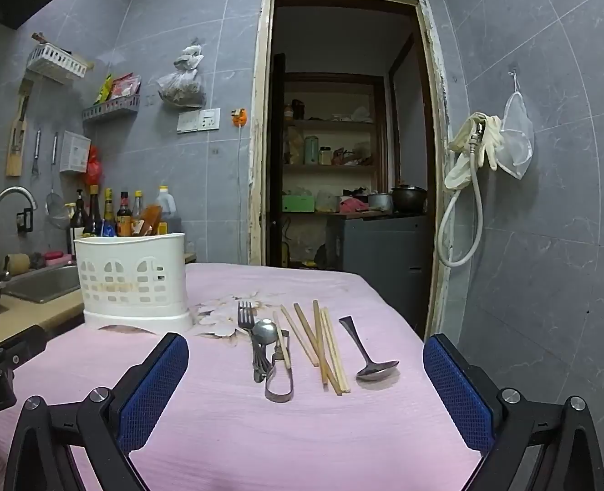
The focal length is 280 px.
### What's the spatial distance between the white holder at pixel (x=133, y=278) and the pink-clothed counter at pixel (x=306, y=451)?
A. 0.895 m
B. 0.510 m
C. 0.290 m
C. 0.290 m

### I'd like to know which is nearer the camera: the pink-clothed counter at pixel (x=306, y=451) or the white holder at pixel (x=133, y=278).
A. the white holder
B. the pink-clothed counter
B. the pink-clothed counter

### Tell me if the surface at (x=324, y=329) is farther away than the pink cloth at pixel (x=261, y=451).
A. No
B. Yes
B. Yes

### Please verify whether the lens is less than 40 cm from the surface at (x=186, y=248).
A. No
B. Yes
A. No

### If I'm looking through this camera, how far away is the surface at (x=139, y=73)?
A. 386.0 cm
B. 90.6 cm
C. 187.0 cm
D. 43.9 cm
B. 90.6 cm

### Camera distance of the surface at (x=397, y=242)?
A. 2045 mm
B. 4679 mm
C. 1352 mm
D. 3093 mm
C. 1352 mm

